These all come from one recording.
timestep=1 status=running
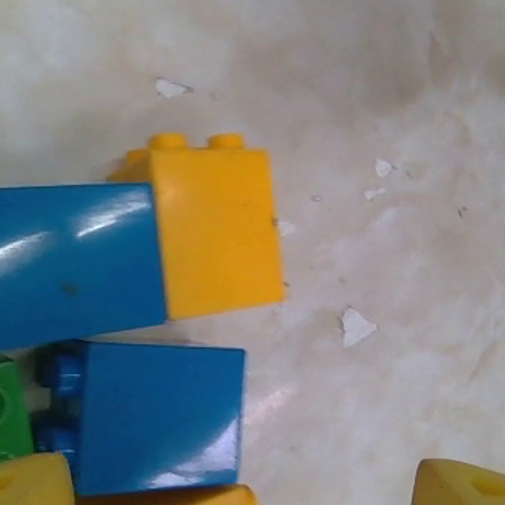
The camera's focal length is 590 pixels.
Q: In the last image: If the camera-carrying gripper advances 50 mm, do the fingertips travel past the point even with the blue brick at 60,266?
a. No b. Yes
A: b.
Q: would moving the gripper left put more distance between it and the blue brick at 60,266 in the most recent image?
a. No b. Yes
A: a.
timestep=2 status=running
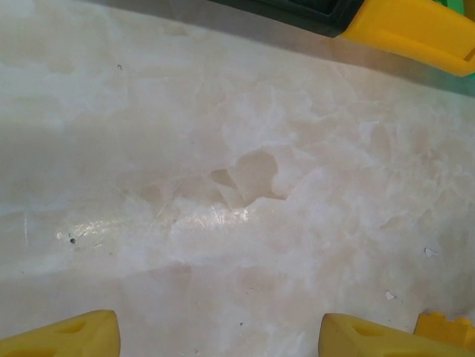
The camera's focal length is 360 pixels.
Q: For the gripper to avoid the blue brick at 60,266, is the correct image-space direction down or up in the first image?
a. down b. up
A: a.
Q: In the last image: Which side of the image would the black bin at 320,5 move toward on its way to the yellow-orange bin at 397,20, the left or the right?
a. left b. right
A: b.
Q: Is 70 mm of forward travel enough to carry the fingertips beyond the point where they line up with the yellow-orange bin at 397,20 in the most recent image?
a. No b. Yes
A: a.
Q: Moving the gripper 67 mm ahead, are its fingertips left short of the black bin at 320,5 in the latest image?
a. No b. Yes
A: b.
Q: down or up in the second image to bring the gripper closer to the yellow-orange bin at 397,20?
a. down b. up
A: b.
